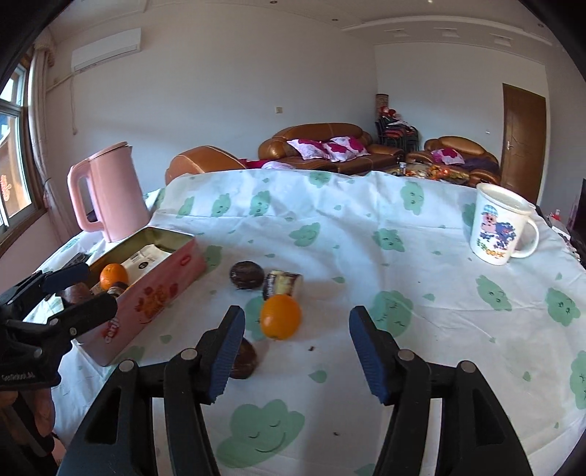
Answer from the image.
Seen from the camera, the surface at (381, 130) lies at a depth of 11.8 feet.
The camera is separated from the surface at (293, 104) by 8.8 feet.
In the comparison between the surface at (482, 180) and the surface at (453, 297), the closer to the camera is the surface at (453, 297).
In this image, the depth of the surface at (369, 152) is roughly 10.2 feet.
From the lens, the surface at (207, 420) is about 0.4 feet away.
